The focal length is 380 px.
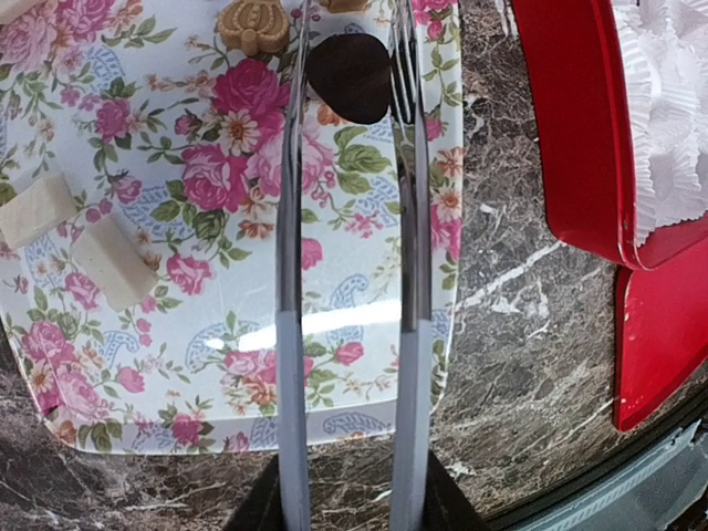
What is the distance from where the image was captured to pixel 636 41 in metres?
0.136

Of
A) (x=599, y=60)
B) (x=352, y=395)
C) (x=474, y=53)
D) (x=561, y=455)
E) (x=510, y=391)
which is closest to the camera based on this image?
(x=599, y=60)

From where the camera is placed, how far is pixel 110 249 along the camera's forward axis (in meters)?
0.127

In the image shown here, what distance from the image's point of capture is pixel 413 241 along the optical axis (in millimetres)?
71

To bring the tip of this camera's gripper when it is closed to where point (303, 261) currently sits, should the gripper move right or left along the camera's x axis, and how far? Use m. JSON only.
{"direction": "left", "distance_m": 0.020}

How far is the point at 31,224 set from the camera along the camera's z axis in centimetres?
11.7

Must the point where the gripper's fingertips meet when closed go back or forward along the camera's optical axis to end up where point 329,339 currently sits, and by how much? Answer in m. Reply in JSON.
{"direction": "forward", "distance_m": 0.081}

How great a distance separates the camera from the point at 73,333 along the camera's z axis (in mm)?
148

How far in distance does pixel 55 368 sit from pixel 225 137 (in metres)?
0.145

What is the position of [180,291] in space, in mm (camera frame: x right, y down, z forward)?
(-70, 10, 153)

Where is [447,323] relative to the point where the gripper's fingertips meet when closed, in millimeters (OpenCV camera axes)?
(44, -28, 75)

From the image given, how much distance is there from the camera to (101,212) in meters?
0.135

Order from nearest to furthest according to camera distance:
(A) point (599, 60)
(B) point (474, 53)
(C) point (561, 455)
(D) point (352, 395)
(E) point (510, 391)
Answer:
1. (A) point (599, 60)
2. (B) point (474, 53)
3. (D) point (352, 395)
4. (E) point (510, 391)
5. (C) point (561, 455)

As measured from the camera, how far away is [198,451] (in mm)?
164

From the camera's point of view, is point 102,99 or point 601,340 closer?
point 102,99

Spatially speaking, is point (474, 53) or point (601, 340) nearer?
point (474, 53)

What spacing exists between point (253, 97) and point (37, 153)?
0.100 metres

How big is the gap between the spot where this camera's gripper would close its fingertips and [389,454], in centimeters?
13.4

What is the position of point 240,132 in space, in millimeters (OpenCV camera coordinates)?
(-41, -52, 138)

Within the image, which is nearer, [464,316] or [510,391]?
[464,316]

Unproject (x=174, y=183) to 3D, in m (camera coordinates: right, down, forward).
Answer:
(-0.068, -0.033, 0.139)

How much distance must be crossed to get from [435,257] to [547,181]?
0.242ft

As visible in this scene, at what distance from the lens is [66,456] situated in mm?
171

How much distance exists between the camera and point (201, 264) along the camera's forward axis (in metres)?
0.151

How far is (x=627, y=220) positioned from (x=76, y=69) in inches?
9.30

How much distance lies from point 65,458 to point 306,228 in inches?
8.21

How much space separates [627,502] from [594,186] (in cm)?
49.0
